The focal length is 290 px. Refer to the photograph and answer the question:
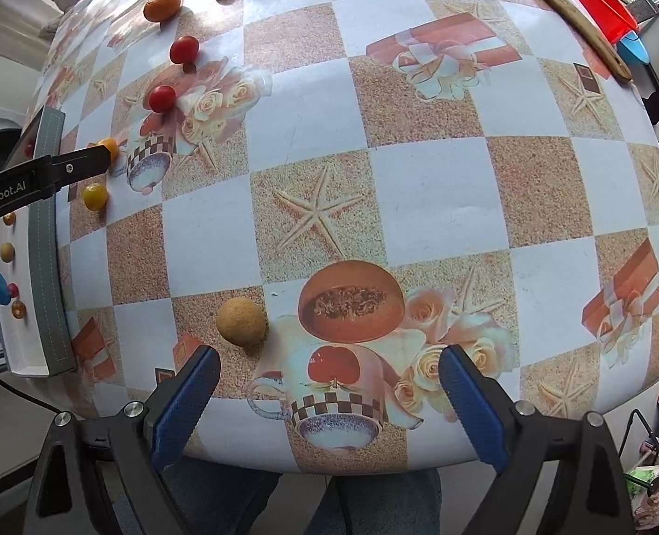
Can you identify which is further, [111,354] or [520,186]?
[111,354]

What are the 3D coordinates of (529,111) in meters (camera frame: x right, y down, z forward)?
(0.120, -0.094, 0.122)

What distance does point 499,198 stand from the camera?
129 millimetres

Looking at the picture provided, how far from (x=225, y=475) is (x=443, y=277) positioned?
316 millimetres

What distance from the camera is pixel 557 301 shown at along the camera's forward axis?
0.398 ft

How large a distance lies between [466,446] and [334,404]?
3.20 inches

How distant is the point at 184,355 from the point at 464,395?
0.16 meters

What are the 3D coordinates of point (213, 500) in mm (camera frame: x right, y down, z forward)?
(-126, 253, 216)

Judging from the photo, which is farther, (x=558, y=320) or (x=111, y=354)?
(x=111, y=354)

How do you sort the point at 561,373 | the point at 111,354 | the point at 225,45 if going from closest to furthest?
1. the point at 561,373
2. the point at 225,45
3. the point at 111,354

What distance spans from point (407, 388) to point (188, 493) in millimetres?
271

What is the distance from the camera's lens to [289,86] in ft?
0.47

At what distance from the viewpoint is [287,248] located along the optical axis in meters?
0.15

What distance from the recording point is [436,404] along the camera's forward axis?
130 mm

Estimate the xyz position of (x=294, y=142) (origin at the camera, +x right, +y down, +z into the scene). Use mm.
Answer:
(-19, -68, 145)

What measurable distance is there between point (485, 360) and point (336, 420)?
0.09 metres

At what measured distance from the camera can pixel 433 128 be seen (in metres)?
0.13

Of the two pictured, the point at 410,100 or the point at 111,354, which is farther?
the point at 111,354

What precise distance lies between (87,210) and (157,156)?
0.09 metres

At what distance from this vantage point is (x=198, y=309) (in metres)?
0.16

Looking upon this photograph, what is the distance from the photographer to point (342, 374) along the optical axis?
0.460 ft

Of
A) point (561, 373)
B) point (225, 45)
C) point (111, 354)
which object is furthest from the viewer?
point (111, 354)

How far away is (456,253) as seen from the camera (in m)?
0.13
